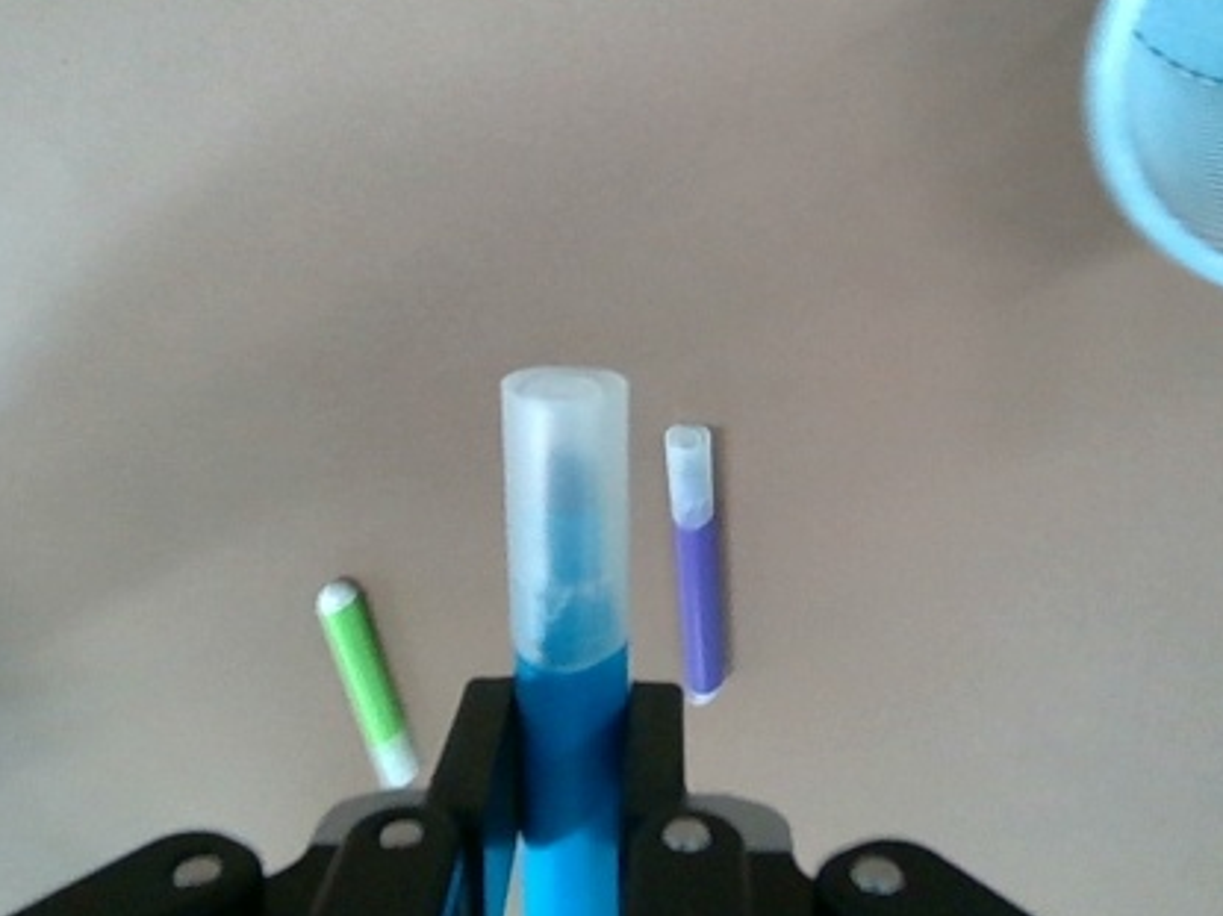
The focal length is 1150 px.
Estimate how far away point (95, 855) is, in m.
0.728
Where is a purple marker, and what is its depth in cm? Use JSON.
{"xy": [691, 443], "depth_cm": 38.7}
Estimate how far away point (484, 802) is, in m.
0.129
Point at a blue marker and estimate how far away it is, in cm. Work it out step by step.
Position in the image: (567, 413)
Edge pixels: (520, 703), (626, 703)
Apparent span = 626 - 520 = 106 px
True span ≈ 1.4 cm
Depth = focal length * true span / apparent span = 1150 * 1.4 / 106 = 15.2 cm
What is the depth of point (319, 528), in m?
0.476
